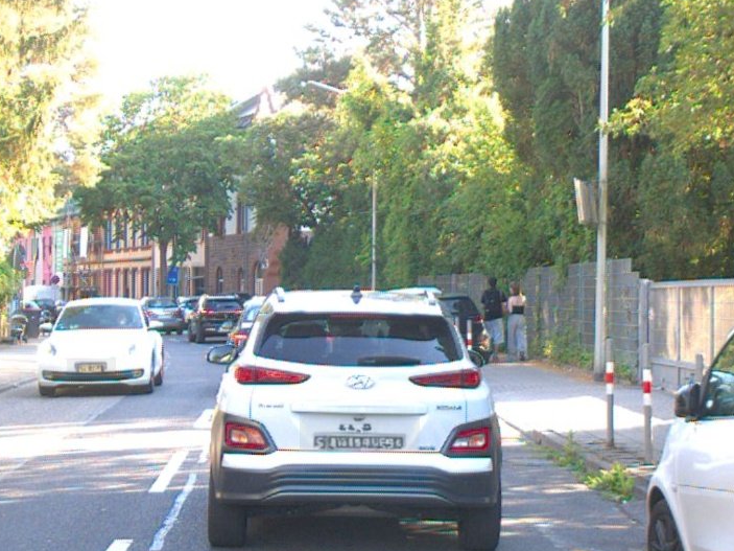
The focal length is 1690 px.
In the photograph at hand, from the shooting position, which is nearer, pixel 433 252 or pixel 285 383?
pixel 285 383

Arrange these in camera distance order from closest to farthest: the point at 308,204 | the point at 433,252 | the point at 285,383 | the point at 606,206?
1. the point at 285,383
2. the point at 606,206
3. the point at 433,252
4. the point at 308,204

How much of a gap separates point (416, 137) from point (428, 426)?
4113 cm

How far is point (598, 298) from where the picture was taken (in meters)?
27.6

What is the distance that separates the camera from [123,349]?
26712 millimetres

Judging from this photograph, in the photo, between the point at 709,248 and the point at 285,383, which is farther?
the point at 709,248

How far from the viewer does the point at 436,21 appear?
178 ft

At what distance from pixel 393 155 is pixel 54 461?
3955 centimetres

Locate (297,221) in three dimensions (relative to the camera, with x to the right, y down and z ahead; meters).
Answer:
(-3.09, -2.26, 74.23)

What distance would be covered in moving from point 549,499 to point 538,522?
1358mm

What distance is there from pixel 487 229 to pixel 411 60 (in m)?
14.9

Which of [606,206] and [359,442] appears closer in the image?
[359,442]

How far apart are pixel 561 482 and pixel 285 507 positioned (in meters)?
5.47

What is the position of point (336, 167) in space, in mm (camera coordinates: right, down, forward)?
(-1202, -4024, 66182)

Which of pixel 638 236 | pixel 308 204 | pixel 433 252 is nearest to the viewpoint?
pixel 638 236

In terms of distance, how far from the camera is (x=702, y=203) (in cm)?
3196

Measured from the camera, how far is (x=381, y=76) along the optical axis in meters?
55.6

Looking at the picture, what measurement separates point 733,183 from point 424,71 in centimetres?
2618

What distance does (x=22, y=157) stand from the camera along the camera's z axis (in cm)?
3646

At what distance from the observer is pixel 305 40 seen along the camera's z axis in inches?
2574

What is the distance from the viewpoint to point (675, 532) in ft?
27.4

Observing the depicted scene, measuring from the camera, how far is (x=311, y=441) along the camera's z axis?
963cm

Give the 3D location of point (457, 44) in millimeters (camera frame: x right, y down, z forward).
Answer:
(2915, -7065, 54299)
